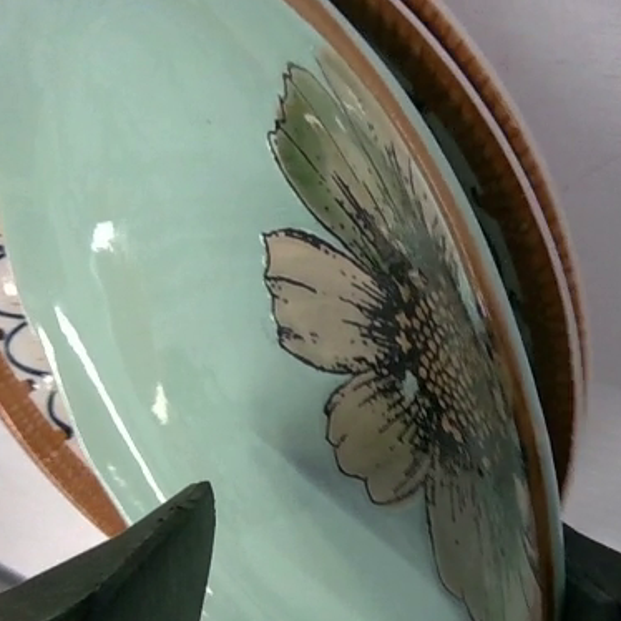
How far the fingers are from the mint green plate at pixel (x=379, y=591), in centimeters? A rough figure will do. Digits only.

2

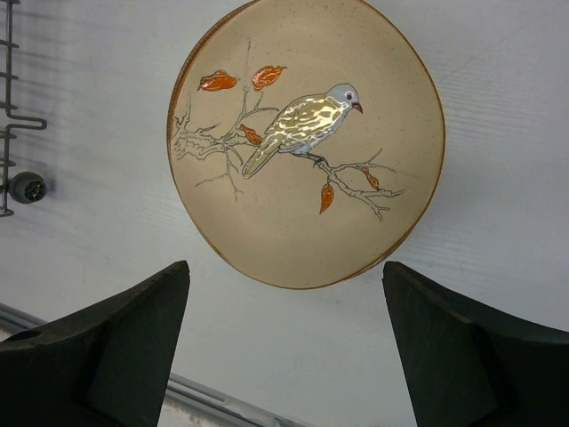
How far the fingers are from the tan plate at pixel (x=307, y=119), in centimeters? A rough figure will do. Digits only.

13

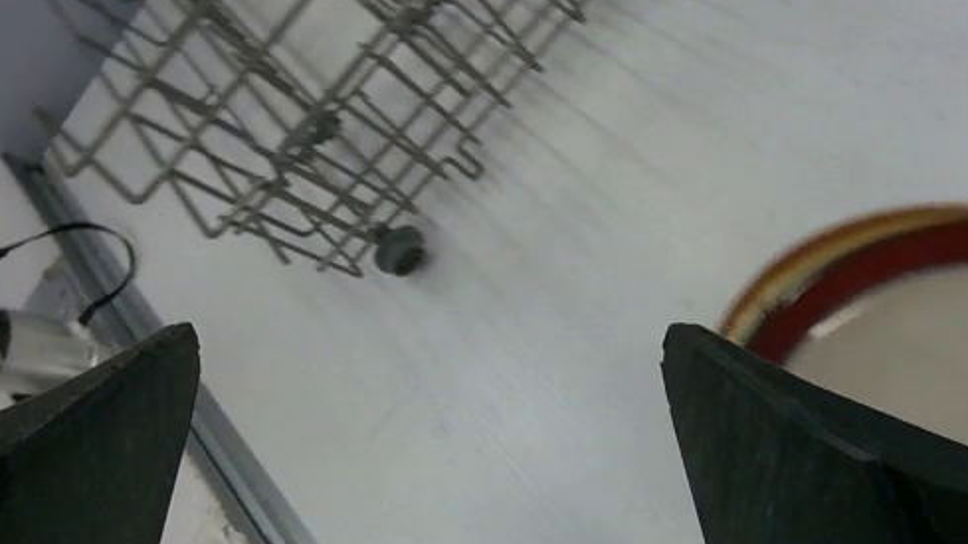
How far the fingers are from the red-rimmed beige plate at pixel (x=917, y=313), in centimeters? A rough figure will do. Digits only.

27

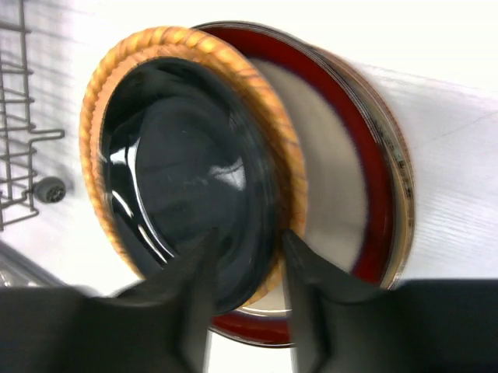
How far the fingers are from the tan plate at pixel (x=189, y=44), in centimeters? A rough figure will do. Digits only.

10

